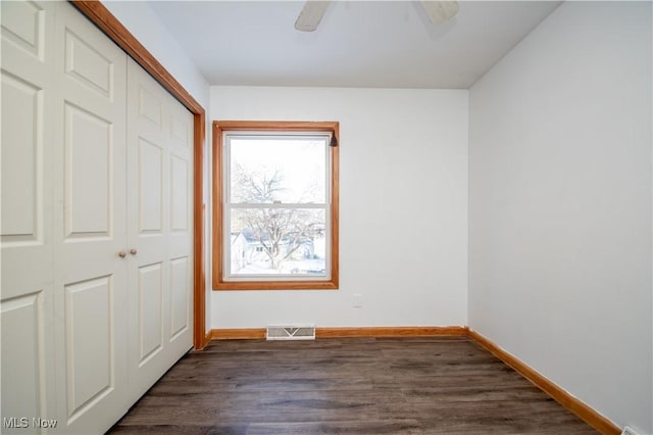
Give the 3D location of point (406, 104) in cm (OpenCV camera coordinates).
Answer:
(81, -114, 283)

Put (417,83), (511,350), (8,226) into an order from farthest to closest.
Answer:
(417,83) > (511,350) > (8,226)

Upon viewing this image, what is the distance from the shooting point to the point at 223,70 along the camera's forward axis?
2.50m

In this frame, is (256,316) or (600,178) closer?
(600,178)

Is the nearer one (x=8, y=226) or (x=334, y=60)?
(x=8, y=226)

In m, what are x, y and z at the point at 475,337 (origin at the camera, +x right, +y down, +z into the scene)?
(1.42, 1.14, 2.66)

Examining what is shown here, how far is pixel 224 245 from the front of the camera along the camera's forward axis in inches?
112

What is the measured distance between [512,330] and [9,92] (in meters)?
3.15

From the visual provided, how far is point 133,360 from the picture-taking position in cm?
167

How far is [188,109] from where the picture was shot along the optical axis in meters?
2.37

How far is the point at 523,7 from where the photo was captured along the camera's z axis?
1.76 metres

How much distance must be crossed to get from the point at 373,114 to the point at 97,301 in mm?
2604

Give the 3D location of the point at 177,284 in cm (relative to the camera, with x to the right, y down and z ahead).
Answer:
(-117, 52, 219)

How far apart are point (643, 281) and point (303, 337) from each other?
2.37 metres

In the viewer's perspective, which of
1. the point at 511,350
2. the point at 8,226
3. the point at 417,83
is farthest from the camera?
the point at 417,83

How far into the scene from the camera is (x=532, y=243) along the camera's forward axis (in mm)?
2006

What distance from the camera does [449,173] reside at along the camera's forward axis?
9.34ft

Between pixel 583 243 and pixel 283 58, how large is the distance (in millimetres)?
2448

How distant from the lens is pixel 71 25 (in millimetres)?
1241

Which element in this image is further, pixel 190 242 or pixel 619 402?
pixel 190 242

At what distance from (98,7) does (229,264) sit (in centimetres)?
215

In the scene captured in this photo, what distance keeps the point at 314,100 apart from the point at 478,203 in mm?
1881

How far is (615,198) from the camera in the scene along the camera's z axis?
4.71 ft
